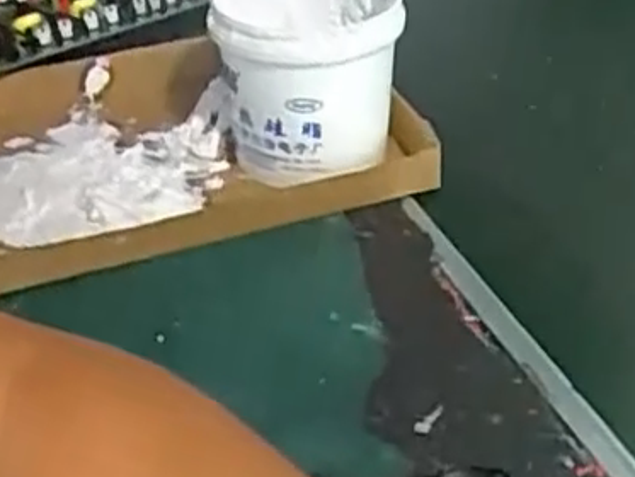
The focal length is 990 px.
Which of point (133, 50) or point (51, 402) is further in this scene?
point (133, 50)

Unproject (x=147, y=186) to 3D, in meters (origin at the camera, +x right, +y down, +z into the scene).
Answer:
(-0.111, -0.035, 0.654)

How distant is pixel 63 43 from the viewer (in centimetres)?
75.7

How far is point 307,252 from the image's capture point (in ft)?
2.037

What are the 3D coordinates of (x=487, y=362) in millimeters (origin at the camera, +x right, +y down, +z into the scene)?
(91, 66, 533)

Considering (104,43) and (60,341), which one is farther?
(104,43)

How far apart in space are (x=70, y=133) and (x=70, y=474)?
18.11 inches

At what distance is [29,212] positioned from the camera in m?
0.654

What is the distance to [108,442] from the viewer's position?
32.1 centimetres

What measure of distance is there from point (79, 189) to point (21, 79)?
0.161 metres

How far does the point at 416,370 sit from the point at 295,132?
0.186m

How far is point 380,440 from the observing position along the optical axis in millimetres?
485

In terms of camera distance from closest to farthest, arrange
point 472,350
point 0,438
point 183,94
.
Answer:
point 0,438 < point 472,350 < point 183,94

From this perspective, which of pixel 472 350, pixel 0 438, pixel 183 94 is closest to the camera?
pixel 0 438

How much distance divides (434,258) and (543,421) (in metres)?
0.145

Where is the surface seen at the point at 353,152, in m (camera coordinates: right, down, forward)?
(0.024, -0.057, 0.649)

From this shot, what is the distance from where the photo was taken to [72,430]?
32.2cm

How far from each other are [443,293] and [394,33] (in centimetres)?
17.1

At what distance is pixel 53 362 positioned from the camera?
340 mm

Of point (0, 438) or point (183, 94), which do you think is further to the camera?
point (183, 94)

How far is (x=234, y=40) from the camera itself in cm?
60.5

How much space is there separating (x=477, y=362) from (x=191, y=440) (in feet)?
0.799

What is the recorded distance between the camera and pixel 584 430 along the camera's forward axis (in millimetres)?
490
